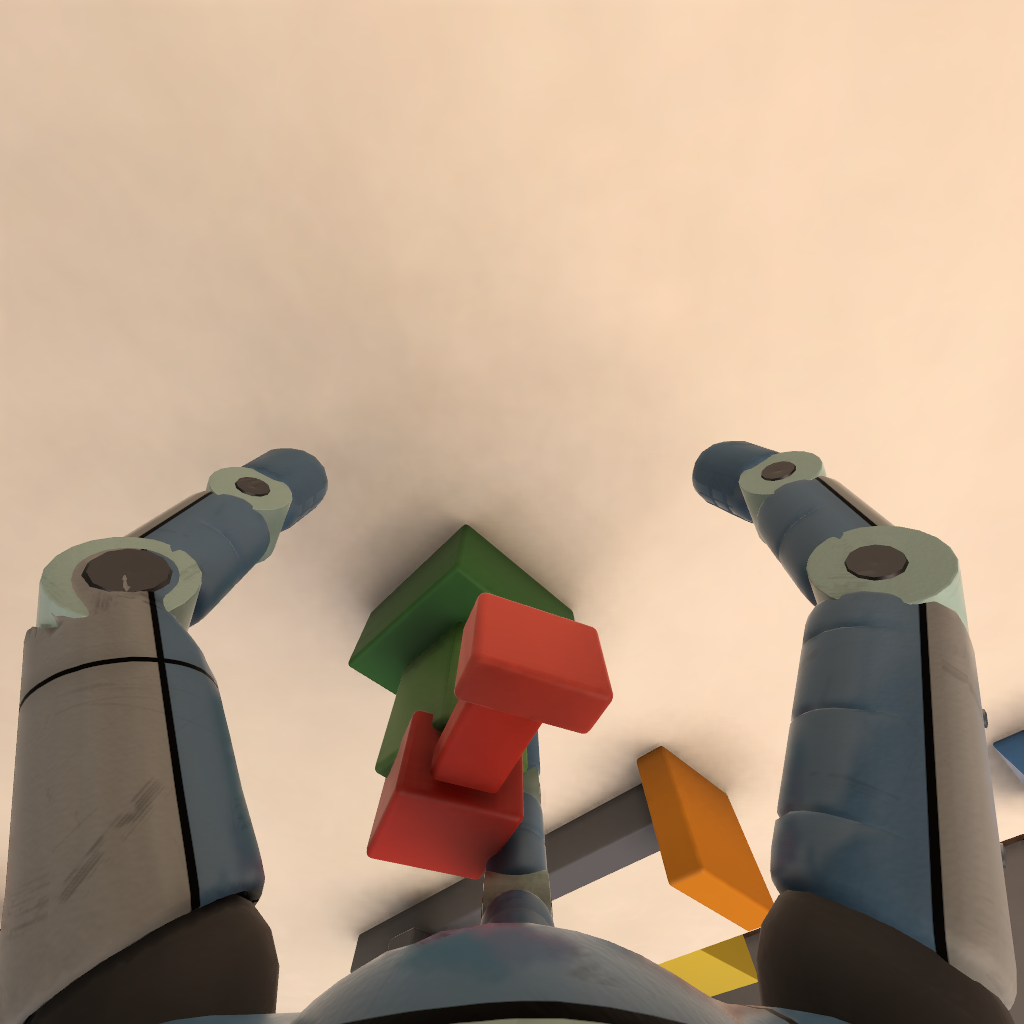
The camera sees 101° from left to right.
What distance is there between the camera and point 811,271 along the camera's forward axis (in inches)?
5.50

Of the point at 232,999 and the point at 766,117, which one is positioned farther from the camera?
the point at 766,117

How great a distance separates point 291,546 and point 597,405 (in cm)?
14.5

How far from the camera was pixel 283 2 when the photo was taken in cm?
11.2

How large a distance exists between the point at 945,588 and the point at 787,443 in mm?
127

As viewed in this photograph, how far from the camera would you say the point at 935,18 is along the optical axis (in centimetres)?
11.3

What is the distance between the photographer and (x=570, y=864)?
0.868ft

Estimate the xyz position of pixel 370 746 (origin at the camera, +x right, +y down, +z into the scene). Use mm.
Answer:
(-84, 139, 250)

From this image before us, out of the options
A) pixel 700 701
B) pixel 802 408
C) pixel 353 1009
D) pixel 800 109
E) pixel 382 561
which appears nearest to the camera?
pixel 353 1009

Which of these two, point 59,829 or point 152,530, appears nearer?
point 59,829

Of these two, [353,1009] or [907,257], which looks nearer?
[353,1009]

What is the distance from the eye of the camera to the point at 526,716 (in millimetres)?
90

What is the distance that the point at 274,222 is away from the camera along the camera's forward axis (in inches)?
5.28

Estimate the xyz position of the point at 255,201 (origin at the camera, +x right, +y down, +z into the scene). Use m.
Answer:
(-0.080, -0.097, 0.132)

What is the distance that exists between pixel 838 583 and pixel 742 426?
0.115 metres

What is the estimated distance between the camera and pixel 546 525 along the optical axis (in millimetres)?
183

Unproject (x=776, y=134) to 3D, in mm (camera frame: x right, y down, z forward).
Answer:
(78, -111, 124)

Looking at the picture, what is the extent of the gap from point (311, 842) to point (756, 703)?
1.020 feet

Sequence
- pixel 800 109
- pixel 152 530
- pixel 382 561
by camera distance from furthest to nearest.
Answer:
pixel 382 561 → pixel 800 109 → pixel 152 530

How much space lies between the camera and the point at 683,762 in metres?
0.253

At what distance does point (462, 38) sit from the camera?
11.5 cm

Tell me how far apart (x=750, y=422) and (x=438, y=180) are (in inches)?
5.37

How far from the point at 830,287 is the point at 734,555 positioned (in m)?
0.106
